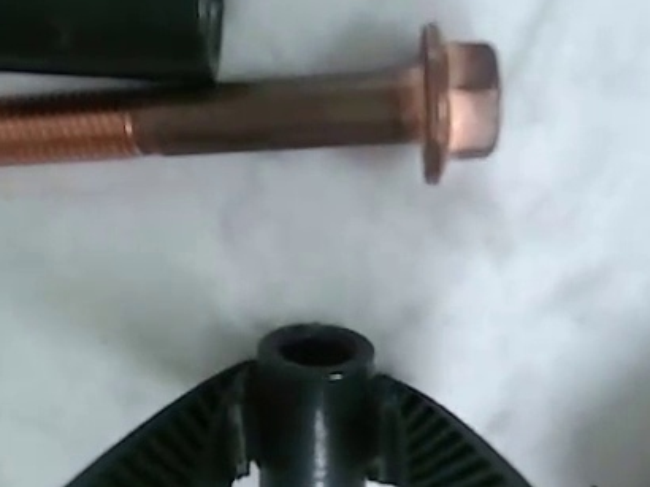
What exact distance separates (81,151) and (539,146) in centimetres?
7.7

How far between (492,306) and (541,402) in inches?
0.93

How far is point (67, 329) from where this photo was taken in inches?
5.22

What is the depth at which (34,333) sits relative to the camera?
0.133 metres

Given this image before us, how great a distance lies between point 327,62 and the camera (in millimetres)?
118

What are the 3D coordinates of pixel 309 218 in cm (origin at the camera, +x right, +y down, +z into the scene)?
(-0.3, -0.4, 12.7)

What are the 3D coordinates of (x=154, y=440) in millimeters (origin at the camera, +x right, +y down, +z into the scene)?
(-25, 29, 105)

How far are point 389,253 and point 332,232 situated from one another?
0.44 inches

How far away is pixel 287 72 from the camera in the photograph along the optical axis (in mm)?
118

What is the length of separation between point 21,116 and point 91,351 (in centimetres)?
4.5

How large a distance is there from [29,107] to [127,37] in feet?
0.072

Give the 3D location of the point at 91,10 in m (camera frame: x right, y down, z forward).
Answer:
(-0.034, -0.033, 0.104)

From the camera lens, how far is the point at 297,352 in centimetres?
13.0

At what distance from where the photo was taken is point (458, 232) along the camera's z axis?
0.129 m

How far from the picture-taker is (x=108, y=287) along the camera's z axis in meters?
0.130

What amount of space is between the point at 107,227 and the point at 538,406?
89mm

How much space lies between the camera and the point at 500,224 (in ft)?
0.421

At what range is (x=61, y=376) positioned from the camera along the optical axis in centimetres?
13.6
